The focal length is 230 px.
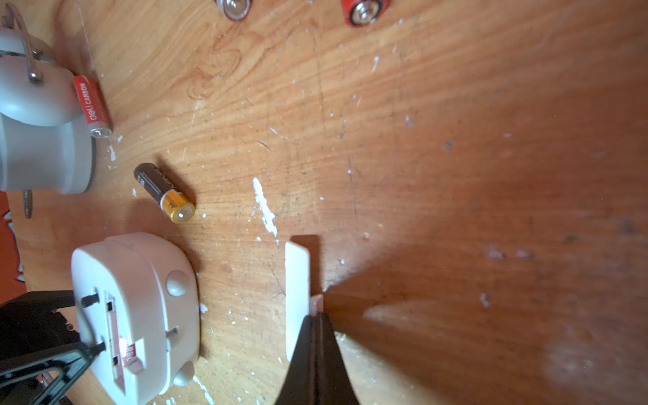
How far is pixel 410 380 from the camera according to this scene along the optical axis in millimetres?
84

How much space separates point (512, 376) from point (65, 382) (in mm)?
234

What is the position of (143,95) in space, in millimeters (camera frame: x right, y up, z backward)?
(-121, 66, -158)

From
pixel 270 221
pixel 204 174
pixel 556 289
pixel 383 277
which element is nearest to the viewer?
pixel 556 289

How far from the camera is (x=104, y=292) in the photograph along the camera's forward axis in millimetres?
129

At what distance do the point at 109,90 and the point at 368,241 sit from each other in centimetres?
23.5

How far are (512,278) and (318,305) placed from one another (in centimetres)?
6.9

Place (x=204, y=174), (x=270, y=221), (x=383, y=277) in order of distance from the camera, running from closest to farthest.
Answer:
(x=383, y=277) → (x=270, y=221) → (x=204, y=174)

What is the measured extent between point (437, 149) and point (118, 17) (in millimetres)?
231

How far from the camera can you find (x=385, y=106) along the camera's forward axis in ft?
0.256

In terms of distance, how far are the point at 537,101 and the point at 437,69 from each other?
2.6 cm

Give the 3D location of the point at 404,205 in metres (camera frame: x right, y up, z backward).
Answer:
(0.030, -0.002, -0.078)

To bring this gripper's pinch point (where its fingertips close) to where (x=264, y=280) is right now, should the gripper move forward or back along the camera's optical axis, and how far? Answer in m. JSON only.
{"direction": "forward", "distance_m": 0.023}

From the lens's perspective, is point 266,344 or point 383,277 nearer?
point 383,277

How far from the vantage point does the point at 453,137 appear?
0.069 meters

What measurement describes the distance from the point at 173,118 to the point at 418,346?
0.559ft

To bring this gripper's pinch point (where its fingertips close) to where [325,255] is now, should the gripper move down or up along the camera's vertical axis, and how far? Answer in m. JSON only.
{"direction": "up", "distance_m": 0.028}

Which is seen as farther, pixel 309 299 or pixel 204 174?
pixel 204 174

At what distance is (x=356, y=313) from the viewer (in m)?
0.092

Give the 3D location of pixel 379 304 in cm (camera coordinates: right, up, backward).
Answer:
(2.4, -3.8, -8.7)

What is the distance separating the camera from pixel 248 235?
0.120 m

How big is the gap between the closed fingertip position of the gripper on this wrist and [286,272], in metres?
0.026

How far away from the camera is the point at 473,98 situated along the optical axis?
0.065m

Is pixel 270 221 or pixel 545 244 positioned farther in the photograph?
pixel 270 221

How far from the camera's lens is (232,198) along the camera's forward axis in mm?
123

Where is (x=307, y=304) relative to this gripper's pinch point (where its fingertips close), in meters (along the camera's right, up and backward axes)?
(-0.005, 0.007, -0.004)

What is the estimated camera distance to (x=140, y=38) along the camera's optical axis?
5.98 inches
